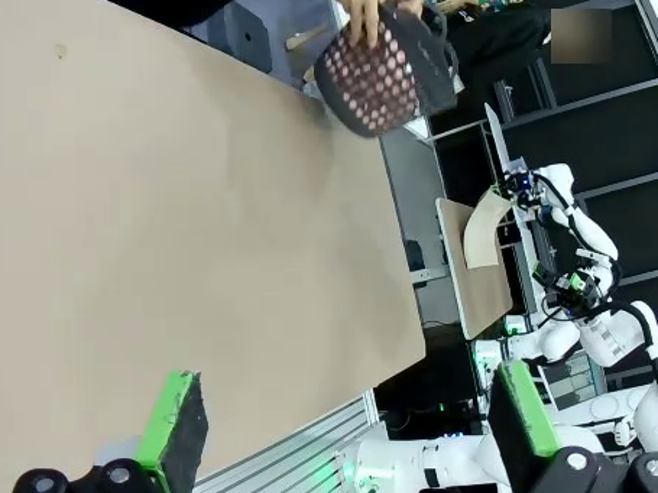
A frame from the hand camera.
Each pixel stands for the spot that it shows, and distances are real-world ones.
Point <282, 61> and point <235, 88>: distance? 175.4 centimetres
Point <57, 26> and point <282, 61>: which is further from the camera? point <282, 61>
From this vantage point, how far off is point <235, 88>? 80.5 centimetres
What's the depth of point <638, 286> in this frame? 401.8 centimetres
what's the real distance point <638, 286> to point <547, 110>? 178.0 centimetres
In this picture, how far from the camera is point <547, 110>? 435.0 centimetres
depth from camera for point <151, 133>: 61.9 centimetres
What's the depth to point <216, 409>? 61.0 centimetres
